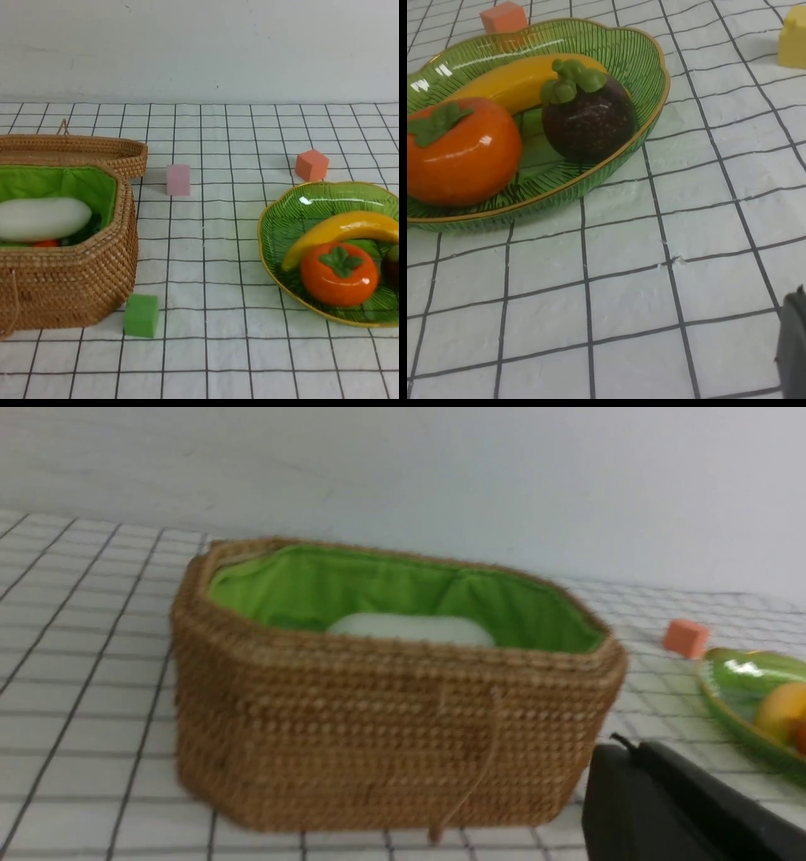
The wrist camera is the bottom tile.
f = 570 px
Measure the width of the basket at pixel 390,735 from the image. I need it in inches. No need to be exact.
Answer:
9
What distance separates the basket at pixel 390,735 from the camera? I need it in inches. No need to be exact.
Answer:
11
